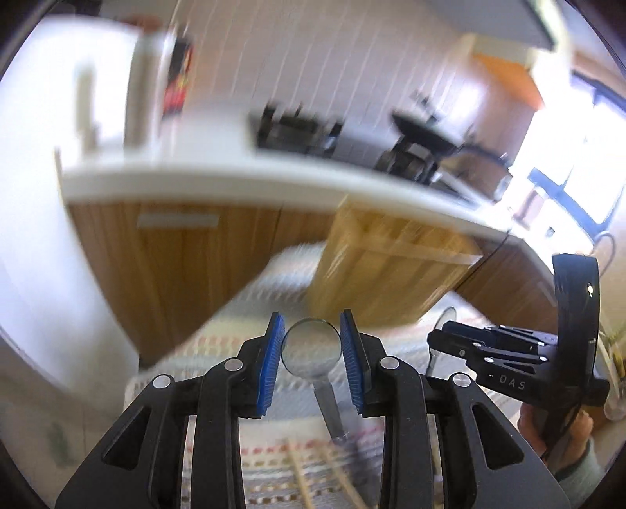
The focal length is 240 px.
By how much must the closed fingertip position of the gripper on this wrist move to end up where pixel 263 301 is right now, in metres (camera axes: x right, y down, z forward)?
(-0.065, 0.019, 0.180)

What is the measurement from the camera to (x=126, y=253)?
352 millimetres

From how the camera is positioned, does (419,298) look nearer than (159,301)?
Yes

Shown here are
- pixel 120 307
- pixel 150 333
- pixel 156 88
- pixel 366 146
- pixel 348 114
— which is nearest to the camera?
pixel 156 88

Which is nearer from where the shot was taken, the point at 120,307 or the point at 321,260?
the point at 321,260

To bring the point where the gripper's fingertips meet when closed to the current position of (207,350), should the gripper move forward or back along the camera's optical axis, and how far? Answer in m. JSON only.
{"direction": "forward", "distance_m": 0.110}

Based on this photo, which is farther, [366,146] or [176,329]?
[366,146]

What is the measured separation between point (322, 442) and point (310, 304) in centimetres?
16.9

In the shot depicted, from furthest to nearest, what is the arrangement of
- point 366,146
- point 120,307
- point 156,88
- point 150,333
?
1. point 366,146
2. point 150,333
3. point 120,307
4. point 156,88

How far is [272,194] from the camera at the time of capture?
0.350 m

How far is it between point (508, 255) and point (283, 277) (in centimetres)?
104.6

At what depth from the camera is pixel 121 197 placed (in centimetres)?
27.2

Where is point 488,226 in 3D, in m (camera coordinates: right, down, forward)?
(0.529, -0.104, 0.586)

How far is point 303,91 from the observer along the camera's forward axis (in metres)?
0.715

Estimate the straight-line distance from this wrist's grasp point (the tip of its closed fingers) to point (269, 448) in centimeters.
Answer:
16.7

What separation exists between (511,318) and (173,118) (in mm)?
1459

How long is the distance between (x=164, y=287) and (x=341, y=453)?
45.0 centimetres

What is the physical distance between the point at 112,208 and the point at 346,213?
1.175 ft

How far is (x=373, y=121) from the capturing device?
86.7 centimetres

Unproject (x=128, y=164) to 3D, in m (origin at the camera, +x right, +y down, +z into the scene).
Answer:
(-0.271, -0.141, 0.257)

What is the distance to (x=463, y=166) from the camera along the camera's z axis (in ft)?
3.439

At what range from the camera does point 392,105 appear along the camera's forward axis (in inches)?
32.40

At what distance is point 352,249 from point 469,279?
883 mm

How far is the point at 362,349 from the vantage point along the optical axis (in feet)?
0.313

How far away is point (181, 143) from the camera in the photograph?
34.8 cm

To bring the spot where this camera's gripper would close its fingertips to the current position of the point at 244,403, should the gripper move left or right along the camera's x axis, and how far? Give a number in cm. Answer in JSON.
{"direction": "left", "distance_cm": 2.2}

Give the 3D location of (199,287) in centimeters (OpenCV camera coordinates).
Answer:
(-23.9, 5.6, 46.7)
